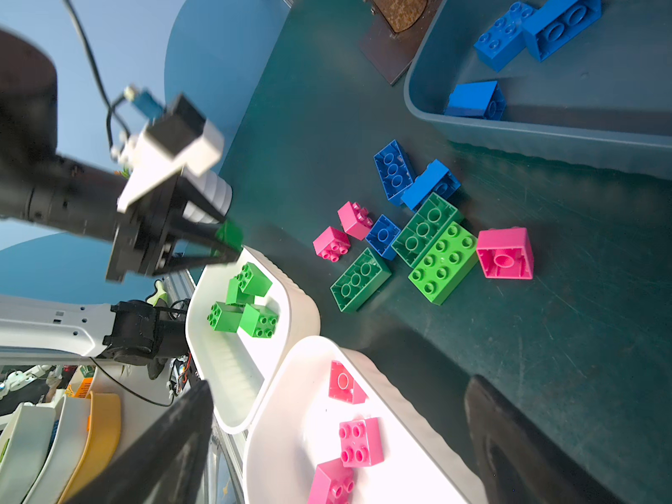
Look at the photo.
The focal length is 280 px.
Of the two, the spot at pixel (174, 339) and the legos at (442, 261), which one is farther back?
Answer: the spot at pixel (174, 339)
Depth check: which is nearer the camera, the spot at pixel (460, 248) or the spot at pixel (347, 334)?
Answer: the spot at pixel (460, 248)
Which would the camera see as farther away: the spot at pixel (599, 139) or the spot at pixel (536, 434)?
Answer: the spot at pixel (599, 139)
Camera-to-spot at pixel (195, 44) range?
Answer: 23.9 in
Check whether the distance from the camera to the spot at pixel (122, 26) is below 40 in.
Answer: yes
